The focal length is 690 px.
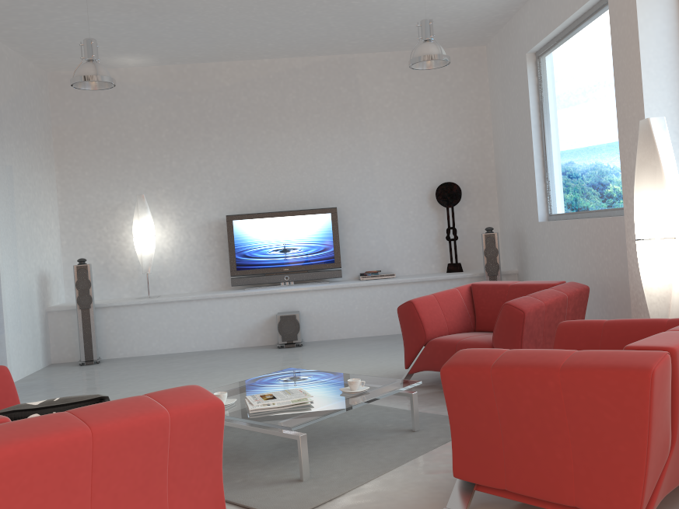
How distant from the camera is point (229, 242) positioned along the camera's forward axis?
8.42m

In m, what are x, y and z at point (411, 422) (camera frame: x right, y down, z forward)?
(0.46, 1.06, 4.37)

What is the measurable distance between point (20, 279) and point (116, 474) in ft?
18.6

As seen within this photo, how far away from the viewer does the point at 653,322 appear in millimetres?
3234

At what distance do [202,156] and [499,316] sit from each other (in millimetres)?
5098

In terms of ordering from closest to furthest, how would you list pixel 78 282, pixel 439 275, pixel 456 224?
pixel 78 282, pixel 439 275, pixel 456 224

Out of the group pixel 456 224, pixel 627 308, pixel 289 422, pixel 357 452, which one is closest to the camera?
pixel 289 422

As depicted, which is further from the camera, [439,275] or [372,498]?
[439,275]

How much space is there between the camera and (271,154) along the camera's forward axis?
866cm

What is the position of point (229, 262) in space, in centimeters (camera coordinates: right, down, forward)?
(-134, 9, 843)

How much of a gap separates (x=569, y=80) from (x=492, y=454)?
4687mm

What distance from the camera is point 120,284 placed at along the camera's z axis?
28.2 ft

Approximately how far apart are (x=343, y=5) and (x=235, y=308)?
3.58 meters

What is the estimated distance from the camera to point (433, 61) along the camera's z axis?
6.37m

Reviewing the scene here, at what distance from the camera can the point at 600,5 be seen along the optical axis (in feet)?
18.6

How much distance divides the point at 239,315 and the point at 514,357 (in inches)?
223

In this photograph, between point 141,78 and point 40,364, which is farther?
point 141,78

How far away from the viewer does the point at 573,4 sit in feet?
19.5

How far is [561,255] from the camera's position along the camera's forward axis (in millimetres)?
6738

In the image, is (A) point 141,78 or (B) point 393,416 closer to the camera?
(B) point 393,416

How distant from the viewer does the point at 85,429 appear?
219cm

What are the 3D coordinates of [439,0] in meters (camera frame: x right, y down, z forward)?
(1.00, -2.56, 6.86)

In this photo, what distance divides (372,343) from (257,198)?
7.94ft
